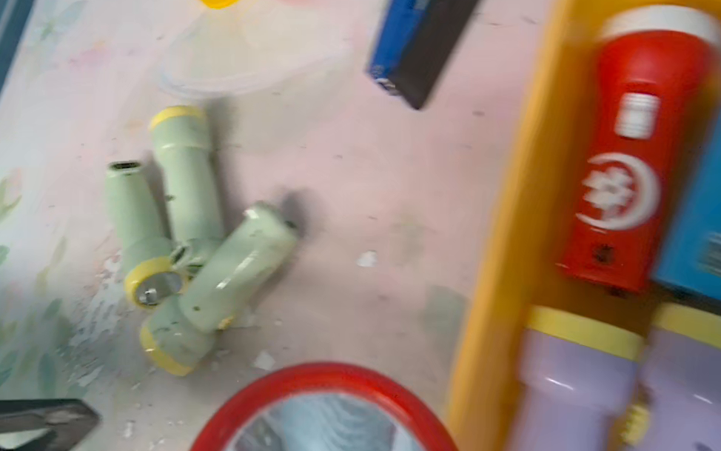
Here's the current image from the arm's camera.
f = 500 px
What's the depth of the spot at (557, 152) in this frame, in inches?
9 in
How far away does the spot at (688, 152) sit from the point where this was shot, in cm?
24 cm
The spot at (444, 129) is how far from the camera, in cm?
32 cm
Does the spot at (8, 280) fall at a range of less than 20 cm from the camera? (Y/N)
N
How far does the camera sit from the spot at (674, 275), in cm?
22 cm
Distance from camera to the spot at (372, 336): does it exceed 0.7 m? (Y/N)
N
